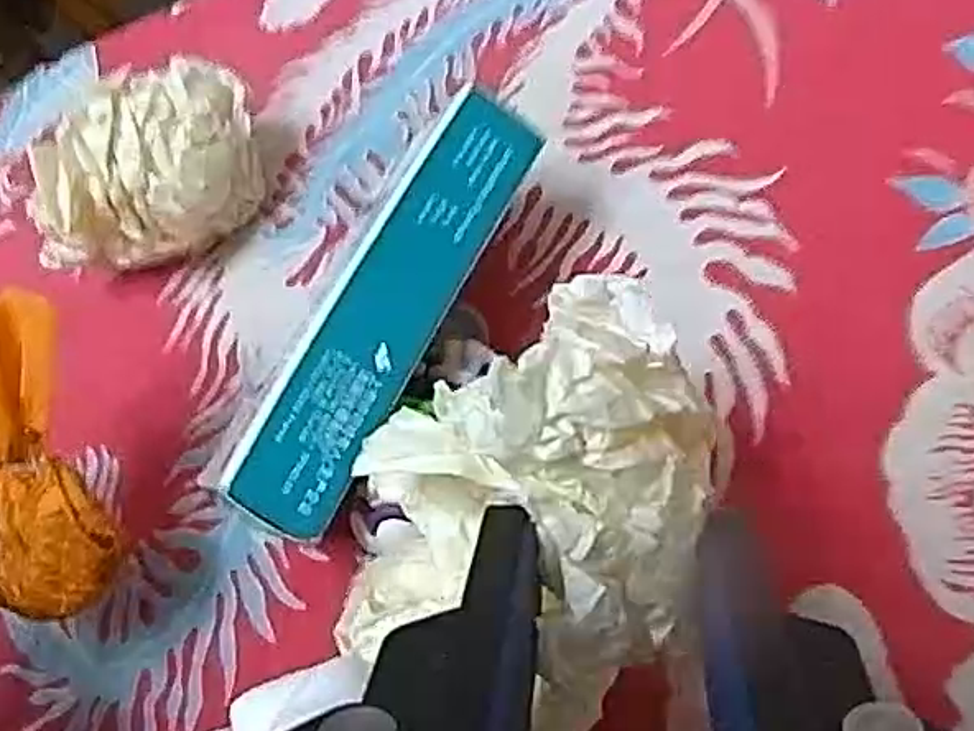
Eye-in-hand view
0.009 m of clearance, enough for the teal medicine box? no
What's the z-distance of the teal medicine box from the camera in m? ~0.184 m
